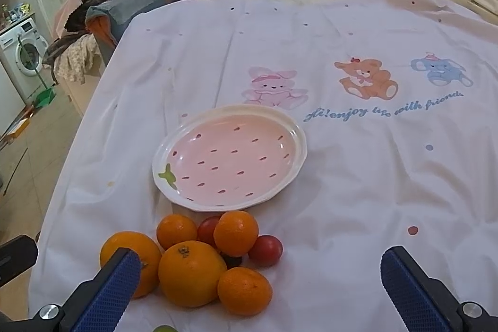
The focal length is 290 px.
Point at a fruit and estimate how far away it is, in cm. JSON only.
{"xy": [207, 264], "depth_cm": 23.5}
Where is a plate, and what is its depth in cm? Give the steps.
Position in the image: (297, 155)
Edges: (153, 178), (305, 140)
Size in the image = √((305 - 153)² + (178 - 140)²) = 157 px
Physical size ≈ 19.5 cm
Distance = focal length × physical size / size in the image = 290 × 19.5 / 157 = 36.0 cm
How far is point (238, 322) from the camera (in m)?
0.215
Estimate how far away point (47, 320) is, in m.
0.058
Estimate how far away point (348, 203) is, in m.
0.297
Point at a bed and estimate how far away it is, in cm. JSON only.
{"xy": [439, 193], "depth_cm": 28.0}
